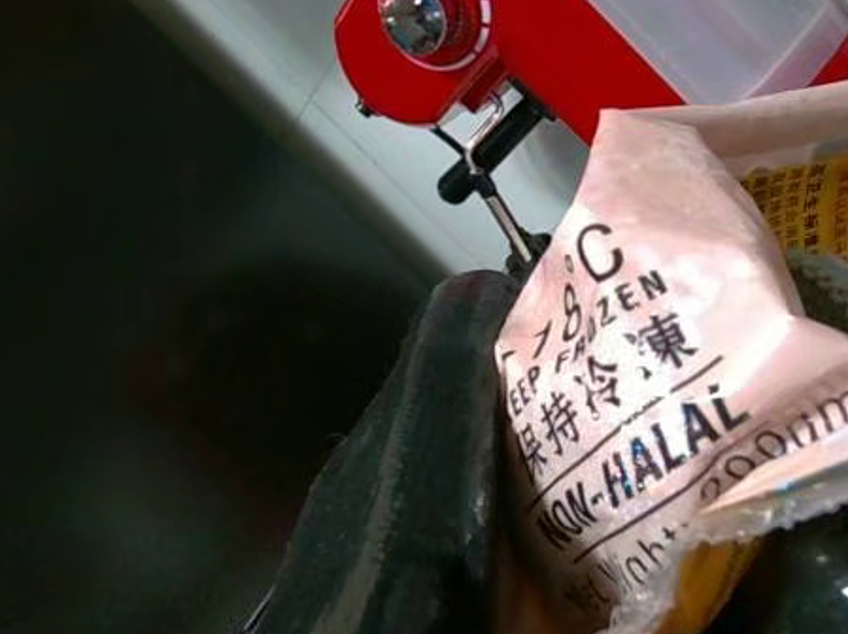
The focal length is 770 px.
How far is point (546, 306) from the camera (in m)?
0.07
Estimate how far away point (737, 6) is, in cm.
38.9
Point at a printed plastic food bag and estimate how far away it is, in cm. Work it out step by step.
Pixel: (686, 414)
Opposite edges: (570, 210), (769, 529)
Size in the image = √((769 - 570)² + (529 - 210)²) = 376 px
Real size ≈ 2.8 cm
Depth = focal length × real size / size in the image = 770 × 2.8 / 376 = 5.7 cm
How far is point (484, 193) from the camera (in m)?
0.52
